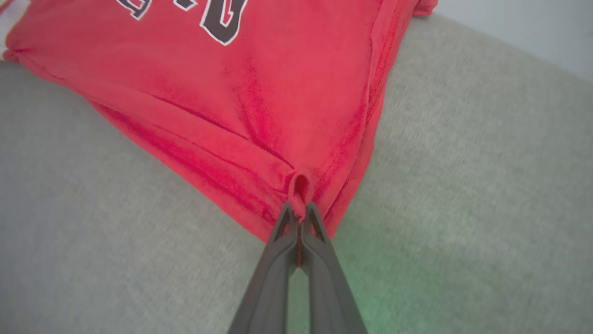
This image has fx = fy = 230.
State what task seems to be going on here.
The gripper seems to be handling a garment, perhaps to fold or spread it.
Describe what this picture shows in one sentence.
A dark gripper pinches the corner of a red garment with black, white-outlined lettering, which lies on a grey surface.
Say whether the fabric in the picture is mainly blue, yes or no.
No, it's red.
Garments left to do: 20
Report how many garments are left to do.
20 garments
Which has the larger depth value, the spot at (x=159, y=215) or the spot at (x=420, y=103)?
spot at (x=420, y=103)
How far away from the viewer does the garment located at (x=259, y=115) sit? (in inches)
6.1
